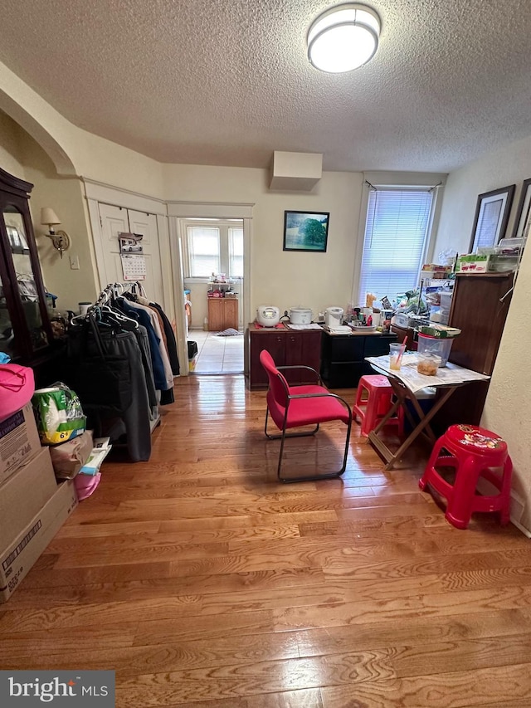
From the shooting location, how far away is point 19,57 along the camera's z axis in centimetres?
157

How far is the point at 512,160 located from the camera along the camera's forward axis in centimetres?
249

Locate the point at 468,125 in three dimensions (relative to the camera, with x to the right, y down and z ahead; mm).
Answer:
(1631, -1834, 2219)

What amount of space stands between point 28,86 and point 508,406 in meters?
3.67

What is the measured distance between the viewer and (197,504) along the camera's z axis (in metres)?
1.73

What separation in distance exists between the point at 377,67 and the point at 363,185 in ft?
6.29

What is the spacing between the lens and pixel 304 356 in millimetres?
3336

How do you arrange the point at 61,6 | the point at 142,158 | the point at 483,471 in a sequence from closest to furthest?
the point at 61,6 → the point at 483,471 → the point at 142,158

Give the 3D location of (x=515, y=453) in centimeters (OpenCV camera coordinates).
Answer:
(146, 58, 161)

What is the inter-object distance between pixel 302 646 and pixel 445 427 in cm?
185

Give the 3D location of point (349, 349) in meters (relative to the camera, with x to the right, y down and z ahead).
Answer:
(1.00, -0.06, 3.27)

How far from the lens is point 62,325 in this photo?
2254 millimetres

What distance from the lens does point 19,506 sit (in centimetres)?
129

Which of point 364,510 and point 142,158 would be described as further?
point 142,158

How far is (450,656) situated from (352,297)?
11.1 feet

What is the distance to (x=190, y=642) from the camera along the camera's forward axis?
42.9 inches

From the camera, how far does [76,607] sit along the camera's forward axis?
1194mm

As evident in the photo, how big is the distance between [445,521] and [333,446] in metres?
0.88

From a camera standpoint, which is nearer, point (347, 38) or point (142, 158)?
point (347, 38)

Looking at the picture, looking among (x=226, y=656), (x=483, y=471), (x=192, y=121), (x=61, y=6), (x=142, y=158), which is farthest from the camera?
(x=142, y=158)

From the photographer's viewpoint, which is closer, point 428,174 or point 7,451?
point 7,451

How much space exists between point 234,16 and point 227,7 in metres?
0.05

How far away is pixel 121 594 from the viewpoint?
1.24 m
